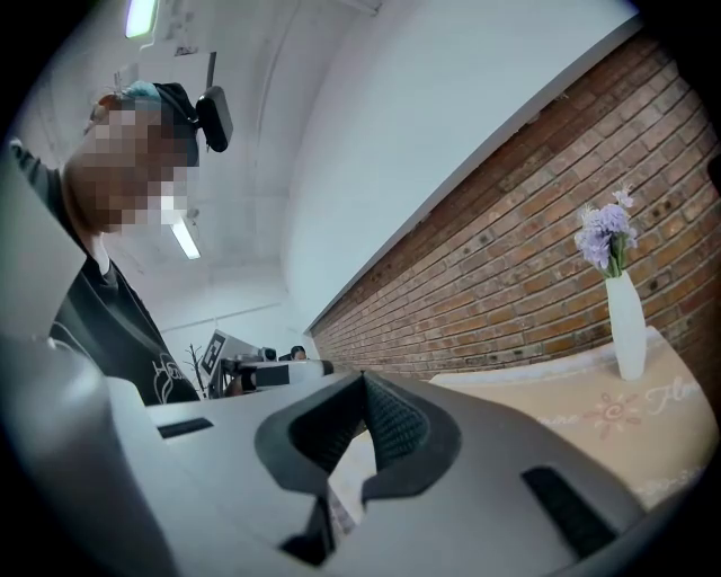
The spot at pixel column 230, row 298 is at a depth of 2875 millimeters.
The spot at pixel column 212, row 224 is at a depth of 2062 millimeters.
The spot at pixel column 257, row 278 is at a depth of 3257 millimeters.
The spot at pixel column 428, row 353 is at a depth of 911 millimeters.
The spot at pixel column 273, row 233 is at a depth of 2814 millimeters.
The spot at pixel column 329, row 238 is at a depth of 1347 millimeters.
